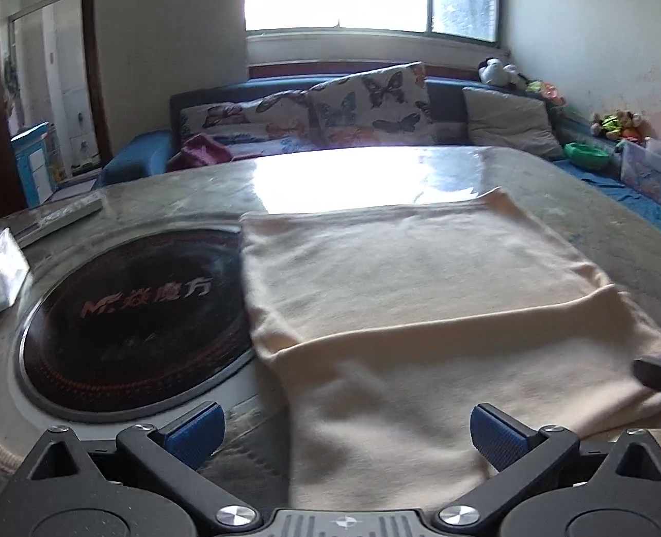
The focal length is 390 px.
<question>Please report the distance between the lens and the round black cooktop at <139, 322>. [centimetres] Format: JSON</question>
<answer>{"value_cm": 25.1}</answer>
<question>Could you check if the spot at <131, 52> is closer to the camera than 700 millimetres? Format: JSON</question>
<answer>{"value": false}</answer>
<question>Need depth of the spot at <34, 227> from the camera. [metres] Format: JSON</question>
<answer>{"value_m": 0.396}</answer>
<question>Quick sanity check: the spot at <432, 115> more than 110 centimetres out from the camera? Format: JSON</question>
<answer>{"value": true}</answer>
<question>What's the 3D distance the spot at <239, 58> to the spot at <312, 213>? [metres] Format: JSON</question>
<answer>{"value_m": 1.785}</answer>
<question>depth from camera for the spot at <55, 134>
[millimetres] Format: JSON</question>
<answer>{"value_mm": 3022}</answer>
